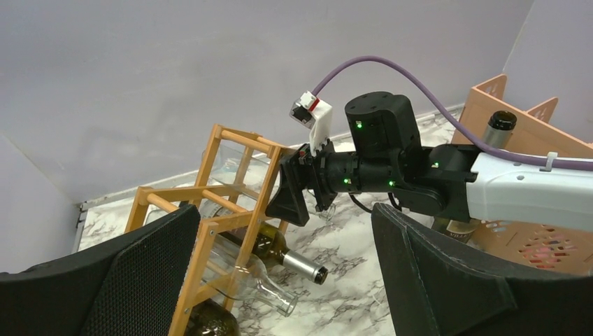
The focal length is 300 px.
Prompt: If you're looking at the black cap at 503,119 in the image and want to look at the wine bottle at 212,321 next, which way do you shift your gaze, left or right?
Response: Left.

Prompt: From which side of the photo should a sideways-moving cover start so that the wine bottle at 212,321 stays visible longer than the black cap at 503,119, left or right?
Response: Right.

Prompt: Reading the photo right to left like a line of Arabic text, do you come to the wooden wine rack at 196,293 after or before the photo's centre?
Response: After.

